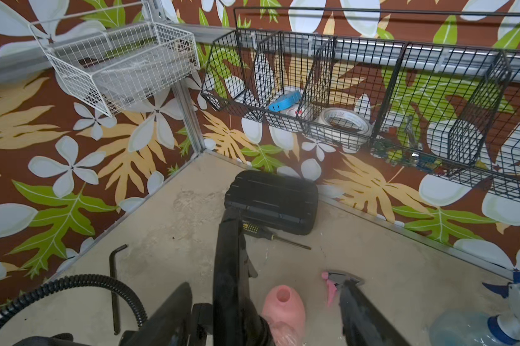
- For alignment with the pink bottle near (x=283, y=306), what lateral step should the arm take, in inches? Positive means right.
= +1.1
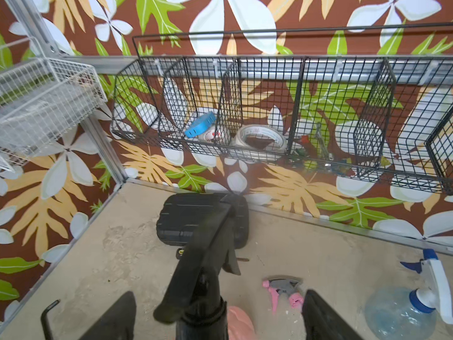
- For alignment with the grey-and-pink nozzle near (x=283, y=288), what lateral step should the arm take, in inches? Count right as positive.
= +5.8
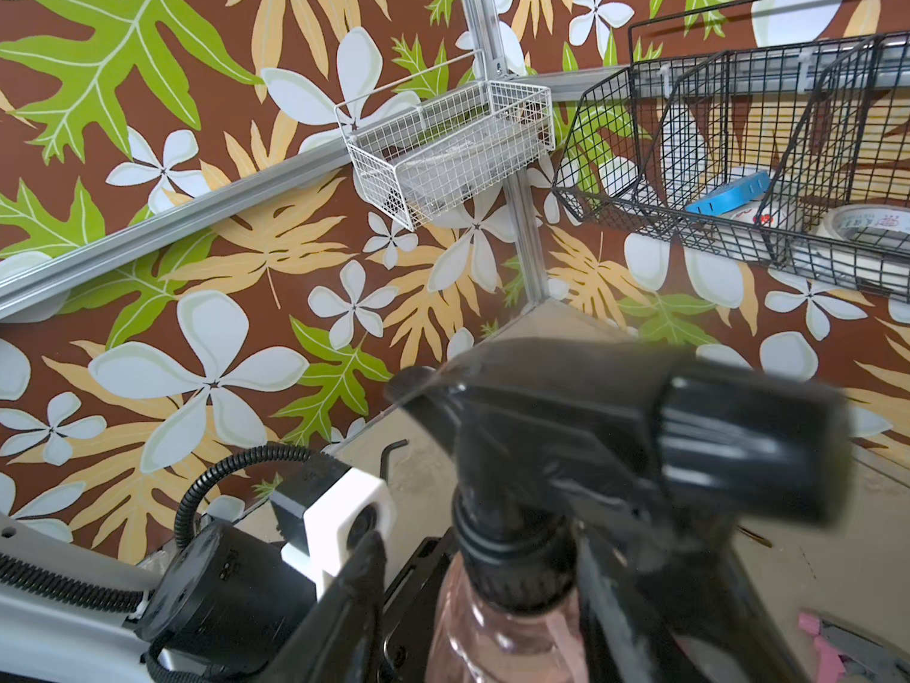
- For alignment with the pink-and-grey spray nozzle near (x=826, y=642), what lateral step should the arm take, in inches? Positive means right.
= +11.7
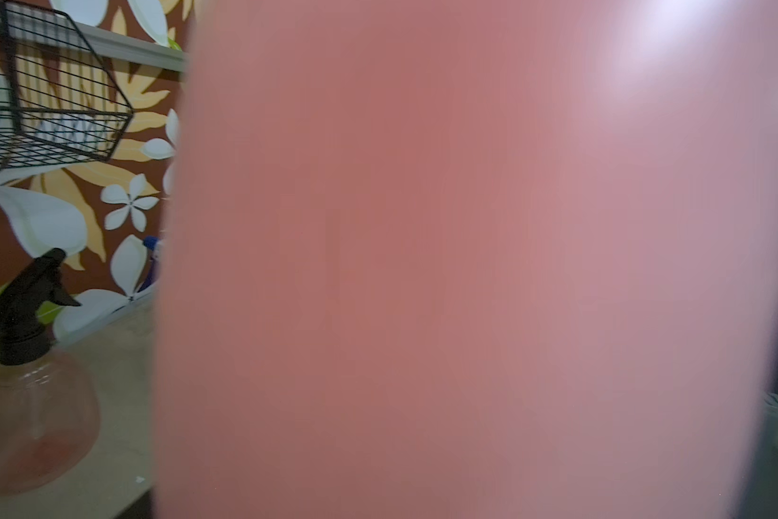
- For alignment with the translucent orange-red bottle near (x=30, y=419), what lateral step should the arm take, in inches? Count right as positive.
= -13.0
